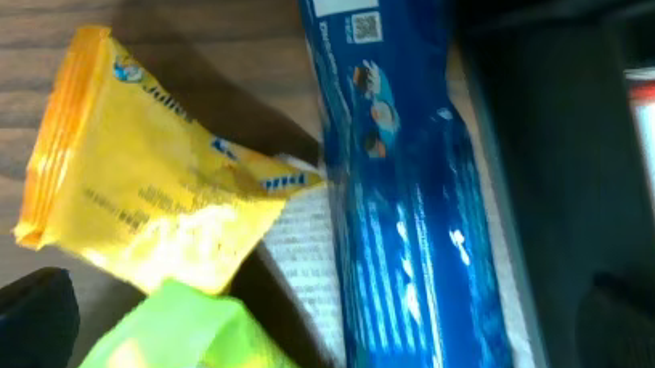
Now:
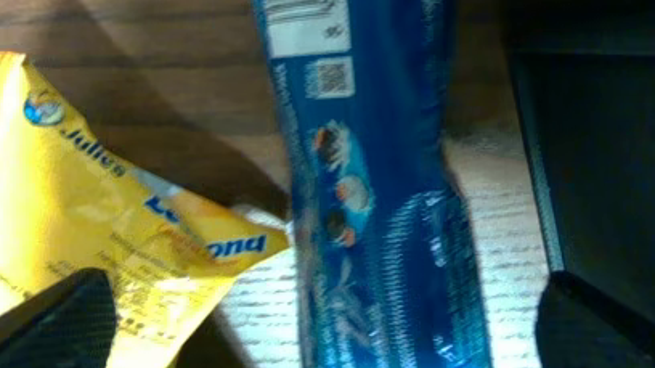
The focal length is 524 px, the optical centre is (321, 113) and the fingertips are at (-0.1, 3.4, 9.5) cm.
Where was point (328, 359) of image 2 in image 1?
[365, 252]
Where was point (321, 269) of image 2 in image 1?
[359, 179]
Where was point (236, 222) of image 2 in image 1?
[279, 165]
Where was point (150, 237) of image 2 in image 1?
[217, 169]
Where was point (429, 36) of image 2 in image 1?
out of view
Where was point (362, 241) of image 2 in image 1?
[391, 153]
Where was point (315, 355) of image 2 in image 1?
[354, 252]
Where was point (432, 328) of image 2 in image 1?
[447, 221]
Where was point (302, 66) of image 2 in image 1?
[341, 20]
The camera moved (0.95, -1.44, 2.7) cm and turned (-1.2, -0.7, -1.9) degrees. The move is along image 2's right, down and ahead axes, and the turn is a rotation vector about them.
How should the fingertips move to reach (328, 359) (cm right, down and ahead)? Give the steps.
In image 1: (365, 252)
Lens distortion: small
With the camera's turn undone = (365, 252) rotated by (1.2, 0.7, 1.9) degrees = (367, 242)
Parallax in y = 242 - 359 = -117 px
Pixels from centre = 242 - 113 = 129 px
Depth = (focal length * move down - pixels from centre * move ahead) / parallax = (524 * (-1.44) - 129 * 2.7) / (-117) = (-754.56 - 348.3) / (-117) = -1102.86 / (-117) = 9.4 cm
Right of the camera = (x - centre x) * depth / focal length = (328 - 321) * 9.4 / 524 = 0.1 cm
Down from the camera = (y - centre y) * depth / focal length = (359 - 113) * 9.4 / 524 = 4.4 cm
Offset = (right, down, depth) - fingertips = (0.1, 4.4, 9.4) - (-0.1, 3.4, 9.5) = (0.2, 1.0, -0.1) cm
Would the fingertips close on that exact spot? yes
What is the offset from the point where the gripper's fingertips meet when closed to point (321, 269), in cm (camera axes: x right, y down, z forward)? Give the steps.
In image 1: (359, 179)
Lens distortion: small
With the camera's turn undone = (359, 179) rotated by (1.2, 0.7, 1.9) degrees = (363, 169)
Parallax in y = 169 - 269 = -100 px
Pixels from centre = 169 - 113 = 56 px
Depth = (focal length * move down - pixels from centre * move ahead) / parallax = (524 * (-1.44) - 56 * 2.7) / (-100) = (-754.56 - 151.2) / (-100) = -905.76 / (-100) = 9.1 cm
Right of the camera = (x - centre x) * depth / focal length = (321 - 321) * 9.1 / 524 = 0.0 cm
Down from the camera = (y - centre y) * depth / focal length = (269 - 113) * 9.1 / 524 = 2.7 cm
Offset = (right, down, depth) - fingertips = (0.0, 2.7, 9.1) - (-0.1, 3.4, 9.5) = (0.1, -0.7, -0.4) cm
Would the fingertips close on that exact spot? yes
